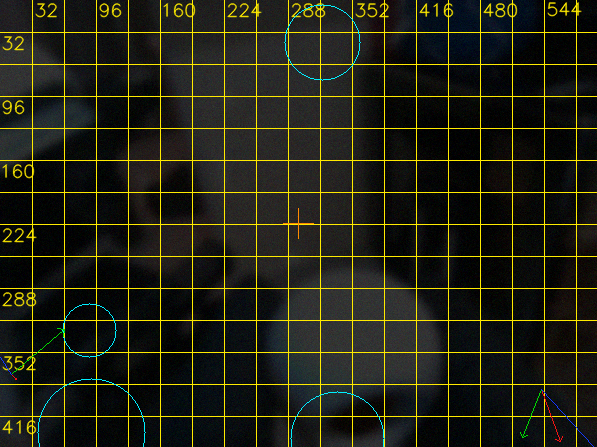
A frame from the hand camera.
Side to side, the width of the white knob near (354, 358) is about 0.031 m.
